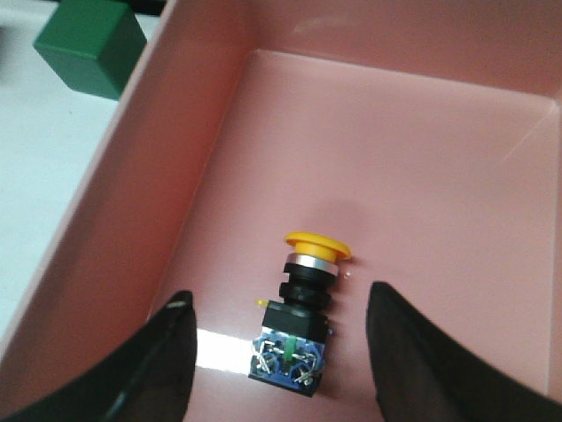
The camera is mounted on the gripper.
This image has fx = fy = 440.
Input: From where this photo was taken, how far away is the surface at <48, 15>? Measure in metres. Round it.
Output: 0.35
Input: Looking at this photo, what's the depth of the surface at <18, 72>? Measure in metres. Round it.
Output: 0.33
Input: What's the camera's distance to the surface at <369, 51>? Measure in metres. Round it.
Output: 0.30
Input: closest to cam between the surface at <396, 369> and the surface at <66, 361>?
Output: surface at <396, 369>
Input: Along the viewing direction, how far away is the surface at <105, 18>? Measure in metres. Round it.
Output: 0.29
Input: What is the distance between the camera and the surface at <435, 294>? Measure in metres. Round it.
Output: 0.25
